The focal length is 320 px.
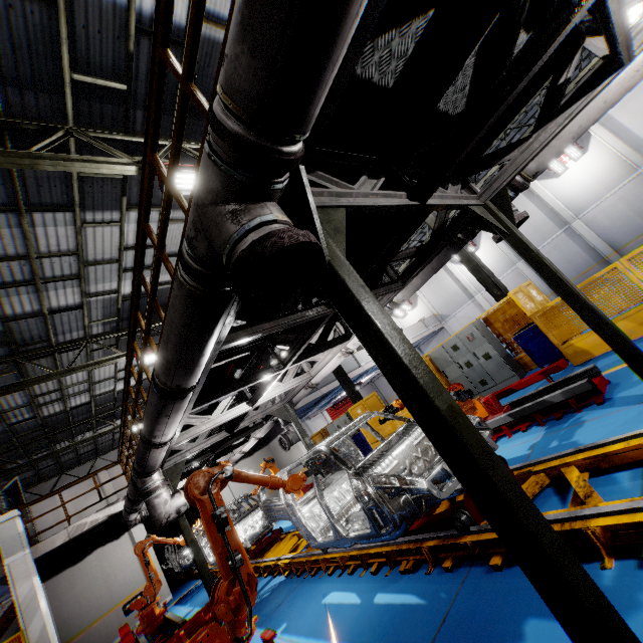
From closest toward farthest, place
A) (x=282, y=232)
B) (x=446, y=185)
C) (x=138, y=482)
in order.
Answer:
1. (x=282, y=232)
2. (x=446, y=185)
3. (x=138, y=482)

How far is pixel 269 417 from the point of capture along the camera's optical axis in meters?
11.5

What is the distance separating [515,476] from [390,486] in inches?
63.2

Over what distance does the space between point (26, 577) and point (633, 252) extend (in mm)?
17876

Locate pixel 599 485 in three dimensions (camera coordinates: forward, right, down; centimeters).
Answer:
(330, 286, 169)

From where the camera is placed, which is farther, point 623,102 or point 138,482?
point 623,102

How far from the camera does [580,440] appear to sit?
4.36m

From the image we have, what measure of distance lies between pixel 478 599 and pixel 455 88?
16.9 ft

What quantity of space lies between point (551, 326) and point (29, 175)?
11.8 meters

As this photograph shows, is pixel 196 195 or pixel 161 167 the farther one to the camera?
pixel 161 167

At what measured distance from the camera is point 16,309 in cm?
875

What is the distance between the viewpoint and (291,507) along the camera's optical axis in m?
5.66

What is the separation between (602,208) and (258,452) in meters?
25.7

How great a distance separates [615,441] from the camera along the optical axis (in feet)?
11.0

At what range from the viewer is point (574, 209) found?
20.9 metres

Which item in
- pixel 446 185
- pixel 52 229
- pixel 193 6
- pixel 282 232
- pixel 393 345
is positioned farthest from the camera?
pixel 52 229

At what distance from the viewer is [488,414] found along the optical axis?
21.4ft

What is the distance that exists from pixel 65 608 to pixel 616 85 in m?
20.7

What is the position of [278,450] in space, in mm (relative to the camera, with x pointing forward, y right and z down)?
(18547, -2463, 7448)

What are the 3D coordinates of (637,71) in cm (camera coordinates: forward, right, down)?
(369, 362, -286)

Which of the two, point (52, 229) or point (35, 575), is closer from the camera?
point (52, 229)

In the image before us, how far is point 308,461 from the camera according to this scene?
15.8 ft

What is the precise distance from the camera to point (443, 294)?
28.5 metres
